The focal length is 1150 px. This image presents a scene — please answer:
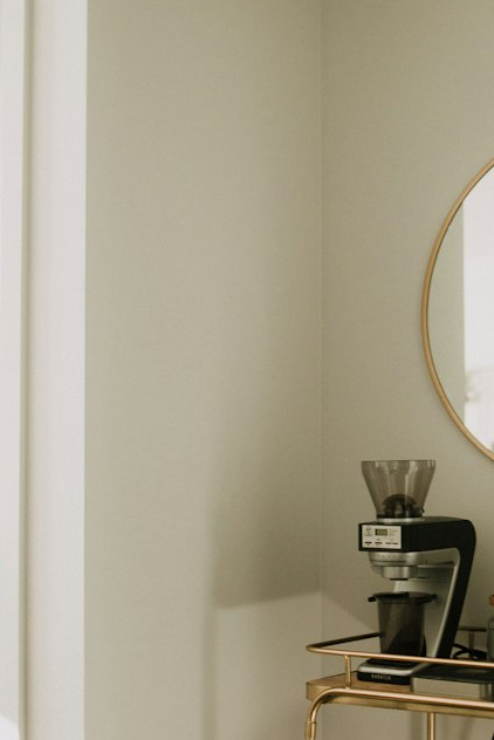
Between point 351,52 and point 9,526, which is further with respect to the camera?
point 351,52

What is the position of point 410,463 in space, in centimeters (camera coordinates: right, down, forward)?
(30, 17, 211)

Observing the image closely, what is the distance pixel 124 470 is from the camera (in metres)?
2.06

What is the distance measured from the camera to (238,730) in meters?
2.29

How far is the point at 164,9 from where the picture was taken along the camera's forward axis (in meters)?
2.26

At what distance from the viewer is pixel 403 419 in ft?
8.12

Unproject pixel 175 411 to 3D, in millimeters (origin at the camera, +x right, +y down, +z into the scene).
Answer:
(-136, 81, 2199)

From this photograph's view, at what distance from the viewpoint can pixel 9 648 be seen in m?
2.03

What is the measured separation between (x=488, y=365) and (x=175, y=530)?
2.37 feet

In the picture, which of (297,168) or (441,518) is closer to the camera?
(441,518)

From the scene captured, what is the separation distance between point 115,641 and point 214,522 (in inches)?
14.2

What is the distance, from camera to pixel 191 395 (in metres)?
2.24

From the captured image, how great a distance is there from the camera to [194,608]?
7.21 ft

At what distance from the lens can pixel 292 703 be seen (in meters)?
2.46

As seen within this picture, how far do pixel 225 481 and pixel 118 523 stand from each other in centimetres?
33

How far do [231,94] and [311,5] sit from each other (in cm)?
43

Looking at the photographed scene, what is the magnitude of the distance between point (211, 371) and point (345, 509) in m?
0.48

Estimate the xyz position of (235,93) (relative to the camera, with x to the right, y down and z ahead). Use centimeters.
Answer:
(-2, -56, 244)

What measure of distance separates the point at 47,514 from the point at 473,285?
99 cm

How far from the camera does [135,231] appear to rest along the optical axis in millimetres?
2133
